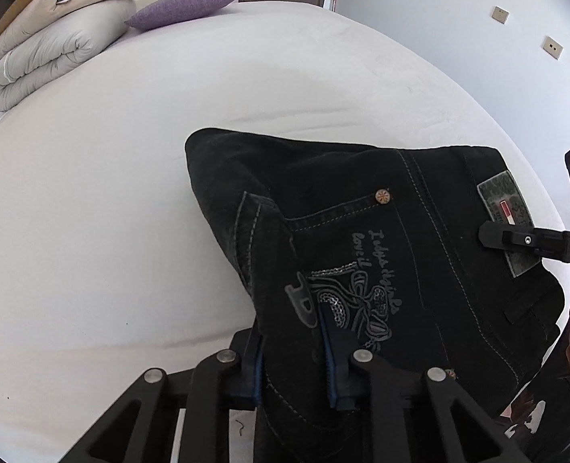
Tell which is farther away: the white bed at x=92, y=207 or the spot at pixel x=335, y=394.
the white bed at x=92, y=207

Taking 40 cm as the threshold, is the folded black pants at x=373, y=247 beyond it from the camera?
nope

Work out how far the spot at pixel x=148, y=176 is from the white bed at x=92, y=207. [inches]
approximately 2.6 in

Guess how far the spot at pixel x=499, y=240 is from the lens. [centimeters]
approximately 12.9 cm

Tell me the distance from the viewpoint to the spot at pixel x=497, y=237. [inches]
approximately 5.2 in

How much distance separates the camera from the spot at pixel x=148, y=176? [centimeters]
approximately 21.6 cm

